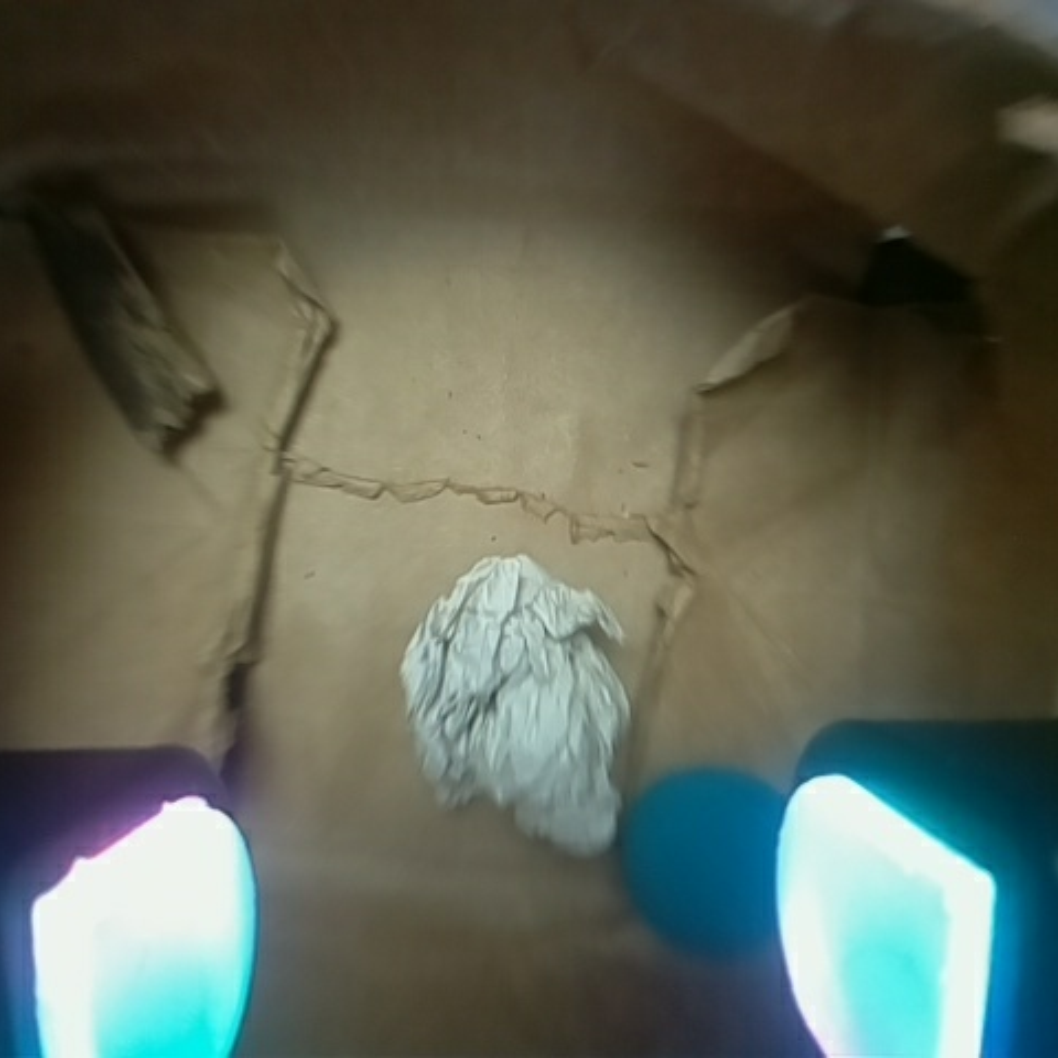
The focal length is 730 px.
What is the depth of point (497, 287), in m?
0.188
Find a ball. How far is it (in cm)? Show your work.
Location: (699, 836)
Edges: (692, 953), (705, 769)
Apparent span = sqrt((705 - 692)^2 + (953 - 769)^2) = 184 px
Actual span: about 3.8 cm
Distance from the camera = focal length * actual span / apparent span = 730 * 3.8 / 184 = 15.1 cm
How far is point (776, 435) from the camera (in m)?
0.182
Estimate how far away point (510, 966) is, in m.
0.177
